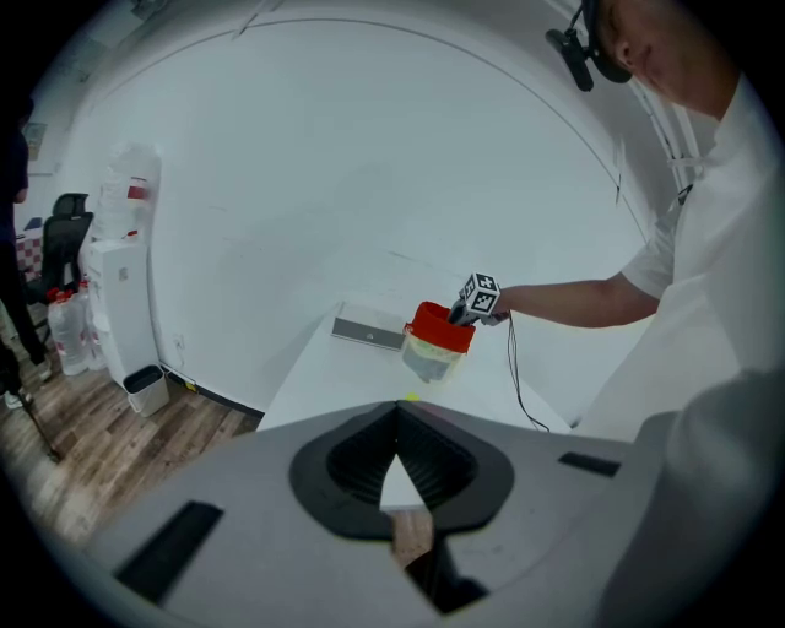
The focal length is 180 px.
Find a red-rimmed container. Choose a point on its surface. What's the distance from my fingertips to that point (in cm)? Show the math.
Where the fingertips would meet: pixel (408, 398), depth ~ 11.0 cm
Red-rimmed container: pixel (434, 347), depth ~ 46.6 cm
Forward = object depth - fingertip depth = 46.6 - 11.0 = 35.6 cm
Right of the fingertips ~ 9.3 cm
Down from the fingertips ~ 3.6 cm
Total distance = sqrt(forward**2 + right**2 + down**2) = sqrt(35.6**2 + 9.3**2 + 3.6**2) = 37.0 cm
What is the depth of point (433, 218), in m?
0.617
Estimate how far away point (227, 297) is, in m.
0.615
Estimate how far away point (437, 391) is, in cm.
47.2
